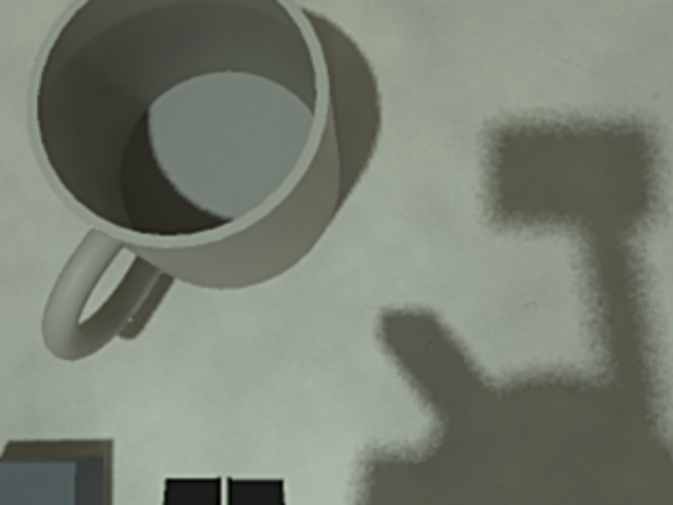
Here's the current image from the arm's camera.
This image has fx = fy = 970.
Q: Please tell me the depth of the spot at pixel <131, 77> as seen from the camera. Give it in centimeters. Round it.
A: 31 cm
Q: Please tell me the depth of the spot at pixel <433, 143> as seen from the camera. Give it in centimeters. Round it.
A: 33 cm
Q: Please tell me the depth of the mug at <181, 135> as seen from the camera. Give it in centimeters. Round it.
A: 33 cm
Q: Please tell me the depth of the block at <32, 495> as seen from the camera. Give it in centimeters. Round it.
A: 29 cm
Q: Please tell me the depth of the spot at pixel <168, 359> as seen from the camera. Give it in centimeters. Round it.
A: 33 cm
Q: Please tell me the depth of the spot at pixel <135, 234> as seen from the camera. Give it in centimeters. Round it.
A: 24 cm
